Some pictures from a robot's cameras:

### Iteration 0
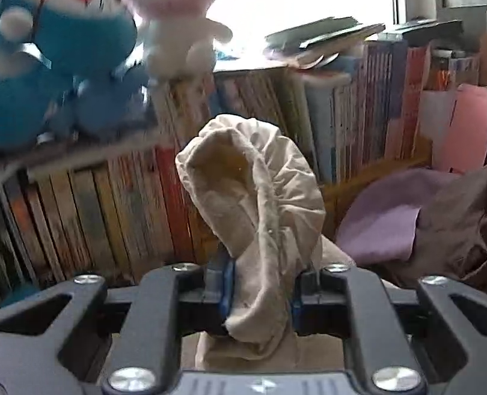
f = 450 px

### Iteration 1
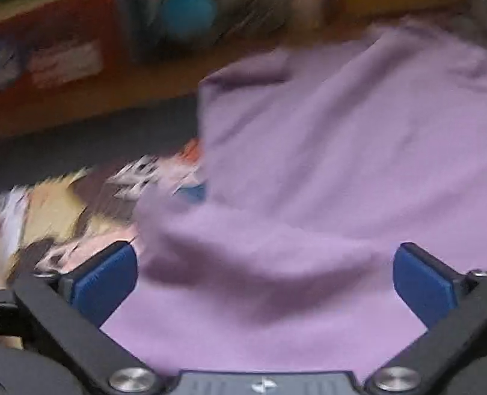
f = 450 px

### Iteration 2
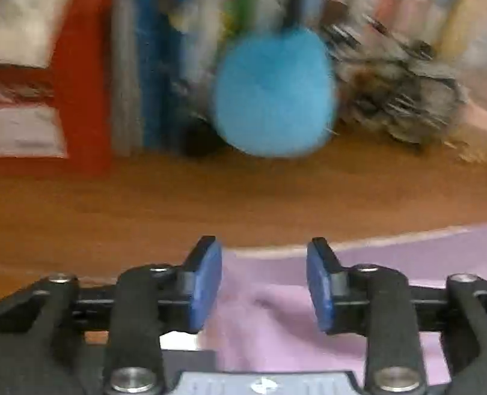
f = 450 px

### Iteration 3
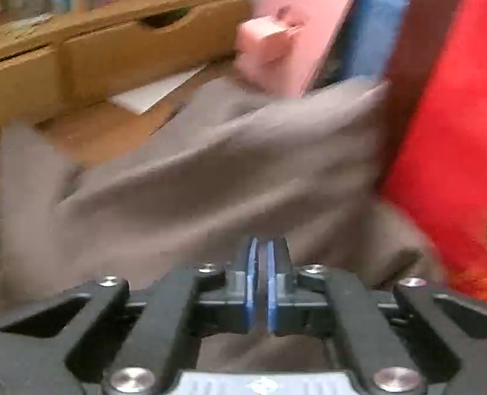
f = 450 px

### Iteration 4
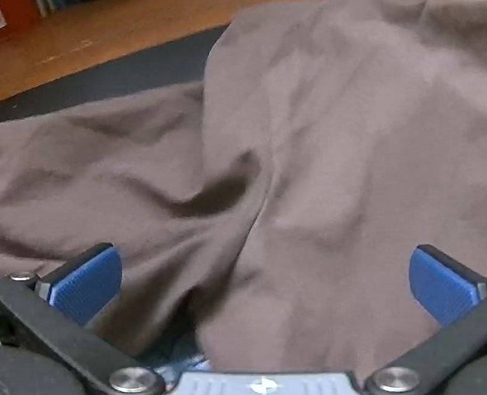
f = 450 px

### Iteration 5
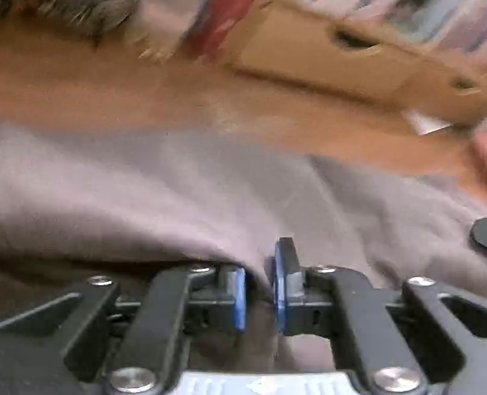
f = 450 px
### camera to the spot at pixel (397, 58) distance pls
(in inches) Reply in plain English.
Somewhere near 18.8 inches.

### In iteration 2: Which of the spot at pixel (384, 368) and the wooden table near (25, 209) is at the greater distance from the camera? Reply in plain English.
The wooden table near (25, 209) is further.

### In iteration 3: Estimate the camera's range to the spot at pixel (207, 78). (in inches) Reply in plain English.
Roughly 19.4 inches.

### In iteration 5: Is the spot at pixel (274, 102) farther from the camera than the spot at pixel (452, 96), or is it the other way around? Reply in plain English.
The spot at pixel (452, 96) is farther.

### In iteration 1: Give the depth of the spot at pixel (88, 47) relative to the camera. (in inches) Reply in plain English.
22.0 inches or so.

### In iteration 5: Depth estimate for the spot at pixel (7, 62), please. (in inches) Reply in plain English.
11.5 inches.

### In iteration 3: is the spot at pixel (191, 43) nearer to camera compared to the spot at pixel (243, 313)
No

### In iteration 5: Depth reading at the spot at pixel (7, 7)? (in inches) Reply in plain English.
Its depth is about 12.0 inches.

